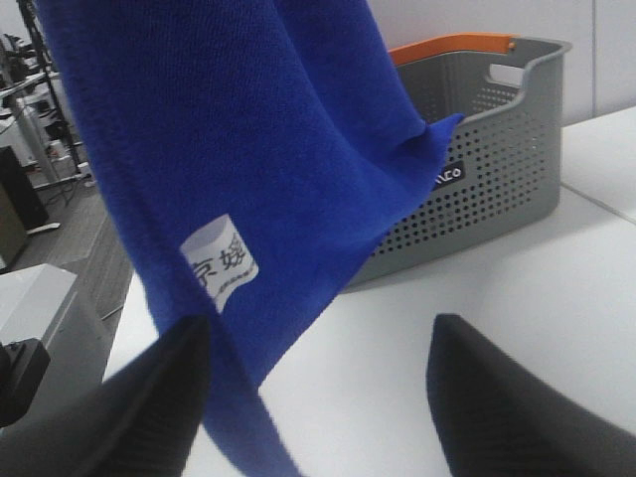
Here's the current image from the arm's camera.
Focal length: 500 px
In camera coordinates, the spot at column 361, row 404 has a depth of forty-one centimetres.
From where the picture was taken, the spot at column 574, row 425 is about seven centimetres away.
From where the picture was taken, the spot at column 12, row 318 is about one hundred twenty centimetres away.
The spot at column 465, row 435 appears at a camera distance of ten centimetres.
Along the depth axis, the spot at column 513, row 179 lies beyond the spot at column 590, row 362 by thirteen centimetres.
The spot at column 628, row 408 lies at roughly thirty-five centimetres from the camera.
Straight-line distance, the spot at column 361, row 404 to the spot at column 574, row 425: thirty-six centimetres.
